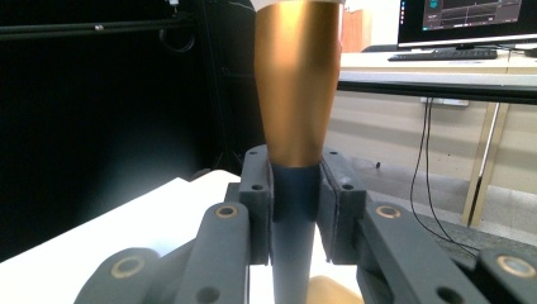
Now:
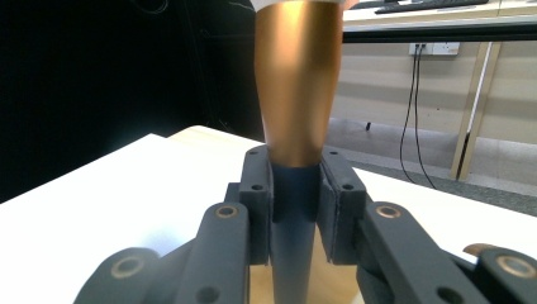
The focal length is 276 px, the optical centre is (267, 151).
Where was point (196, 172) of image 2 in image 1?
hidden
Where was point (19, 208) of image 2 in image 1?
[59, 248]
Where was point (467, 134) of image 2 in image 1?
[479, 179]
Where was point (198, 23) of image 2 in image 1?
[220, 62]
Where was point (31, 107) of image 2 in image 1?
[62, 135]
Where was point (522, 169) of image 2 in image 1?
[536, 219]
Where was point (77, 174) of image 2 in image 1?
[110, 215]
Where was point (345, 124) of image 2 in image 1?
[355, 161]
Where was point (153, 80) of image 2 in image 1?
[175, 112]
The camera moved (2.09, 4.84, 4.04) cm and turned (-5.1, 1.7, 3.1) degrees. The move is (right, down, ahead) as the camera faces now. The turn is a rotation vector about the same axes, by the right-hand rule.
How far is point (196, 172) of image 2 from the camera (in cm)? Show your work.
In image 1: hidden, so can't triangulate
Estimated depth ≈ 39.4 cm
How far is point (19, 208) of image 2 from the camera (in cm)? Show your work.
In image 1: (59, 248)
Lens distortion: small
Without the rotation = (59, 248) rotated by (5.1, -1.7, -3.1) degrees = (57, 234)
Disparity in x = 57 − 19 = 38 px
Pixels from centre = 57 − 267 = -210 px
Depth = (focal length × move right − pixels from centre × move ahead) / disparity = (276 × 2.09 − (-210) × 4.04) / 38 = (576.84 − (-848.4)) / 38 = 1425.24 / 38 = 37.5 cm
